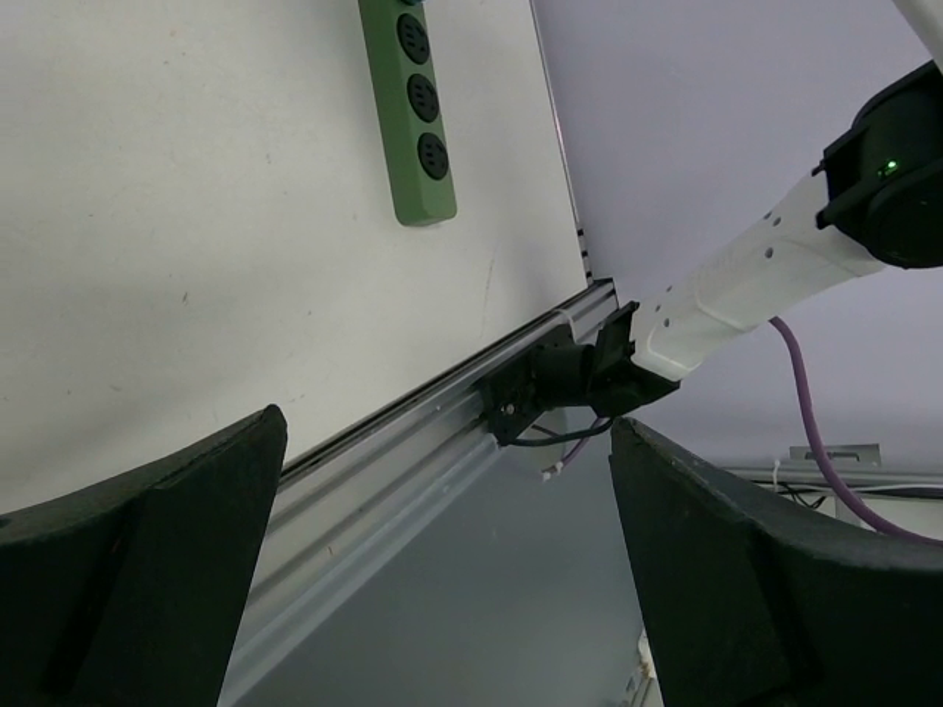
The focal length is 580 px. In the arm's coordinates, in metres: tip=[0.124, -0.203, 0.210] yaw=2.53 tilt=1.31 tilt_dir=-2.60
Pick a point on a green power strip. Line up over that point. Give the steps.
Green power strip: pixel (394, 22)
Spot straight below the gripper: (84, 441)
Gap right in the image: about 0.152 m
Gap up in the image: about 0.315 m
Image right, in the arm's axes = (cos(yaw), sin(yaw)) = (cos(2.53), sin(2.53)) = (-0.819, 0.574)
Image up, in the arm's axes = (-sin(yaw), cos(yaw)) = (-0.574, -0.819)
Move = gap right * image right + gap up * image up = 0.152 * (-0.819, 0.574) + 0.315 * (-0.574, -0.819) = (-0.305, -0.171) m
New position = tip + move = (0.124, -0.203) + (-0.305, -0.171) = (-0.181, -0.374) m
Length of the move = sqrt((-0.305)^2 + (-0.171)^2) = 0.350 m
Lined up before the move (within 0.02 m)? 0.350 >= 0.02, so no
